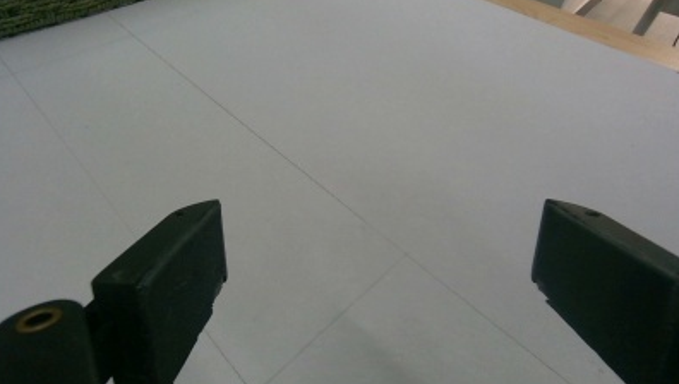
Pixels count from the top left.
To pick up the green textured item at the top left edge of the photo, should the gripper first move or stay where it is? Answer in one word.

Move

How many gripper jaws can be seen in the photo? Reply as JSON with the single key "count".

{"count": 2}

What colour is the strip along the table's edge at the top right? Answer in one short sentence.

The strip is a light wood brown.

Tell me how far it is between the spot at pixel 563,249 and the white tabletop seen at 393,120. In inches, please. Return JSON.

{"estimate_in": 7.4}

